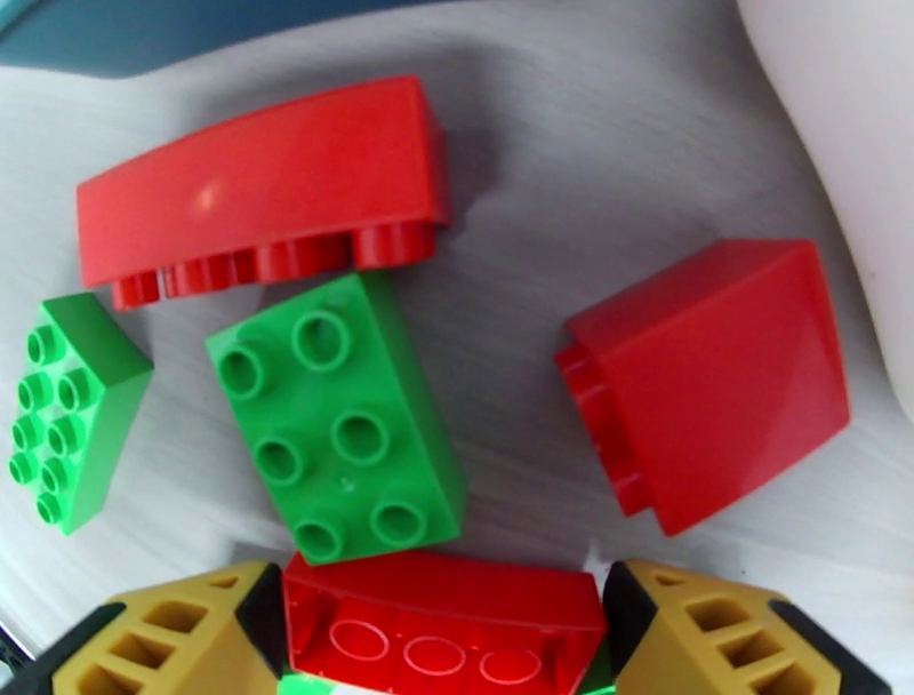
To line up with the long red lego at (306, 186), the gripper should sidestep left.
Considering only the image's vertical axis, the way the long red lego at (306, 186) lies from the green six-stud brick at (321, 380) is up.
As seen in the photo, from the green six-stud brick at (321, 380) the gripper is off to the right.
